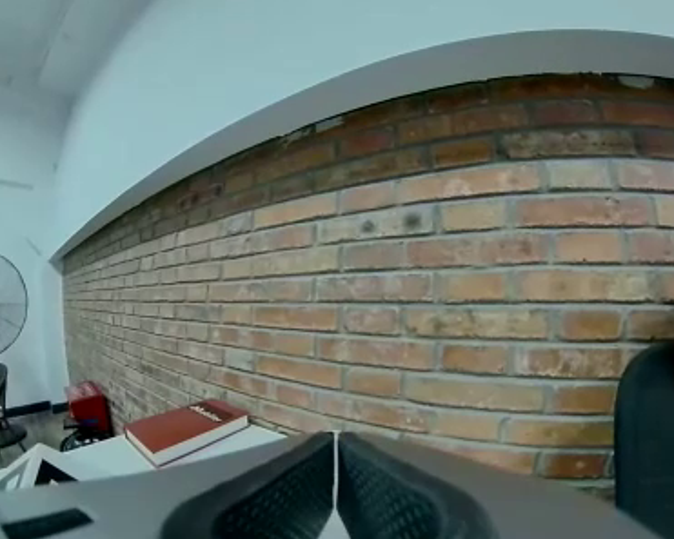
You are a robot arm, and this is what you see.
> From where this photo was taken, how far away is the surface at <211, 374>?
~686 millimetres.
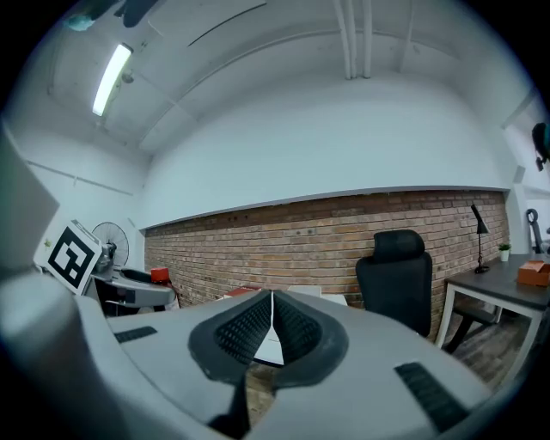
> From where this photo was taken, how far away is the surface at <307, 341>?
~64 millimetres.
